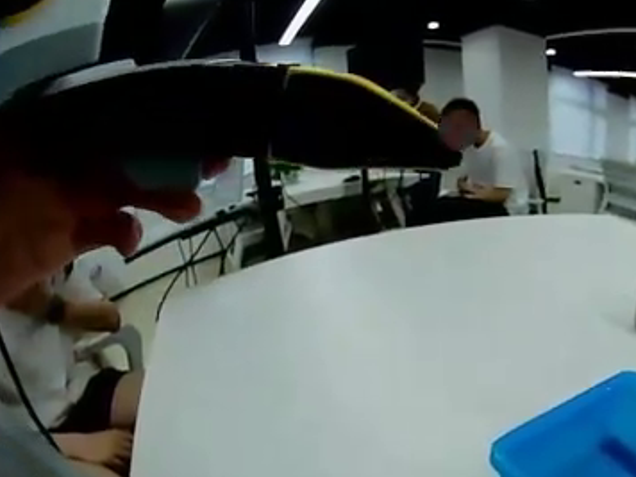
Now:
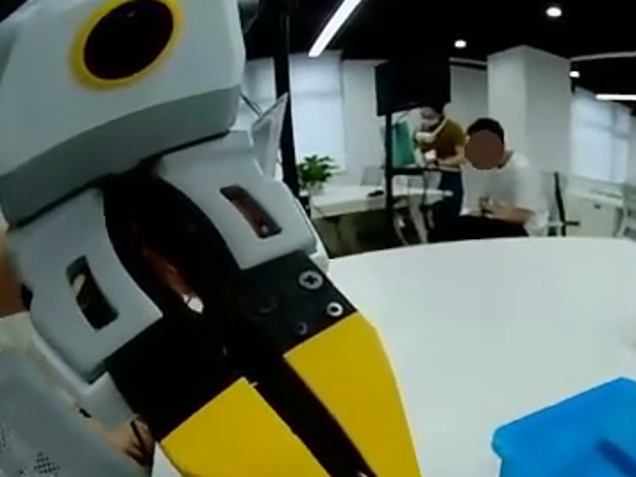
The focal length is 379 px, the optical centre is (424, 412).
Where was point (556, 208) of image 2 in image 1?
[536, 185]
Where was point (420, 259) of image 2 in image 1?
[400, 245]
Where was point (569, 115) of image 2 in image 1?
[546, 93]
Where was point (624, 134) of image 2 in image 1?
[602, 111]
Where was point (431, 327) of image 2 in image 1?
[414, 318]
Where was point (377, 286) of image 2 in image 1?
[356, 276]
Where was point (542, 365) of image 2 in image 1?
[535, 354]
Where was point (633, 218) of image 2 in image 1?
[615, 194]
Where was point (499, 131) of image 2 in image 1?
[475, 110]
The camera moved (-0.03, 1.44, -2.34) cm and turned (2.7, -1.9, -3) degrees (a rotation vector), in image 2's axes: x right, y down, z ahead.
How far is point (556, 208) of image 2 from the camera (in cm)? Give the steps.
Match in image 1: (536, 185)
Lens distortion: too large to triangulate
Estimated depth ≈ 189.4 cm
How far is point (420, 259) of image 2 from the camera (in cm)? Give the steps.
Match in image 1: (400, 245)
Lens distortion: too large to triangulate
Estimated depth ≈ 64.1 cm
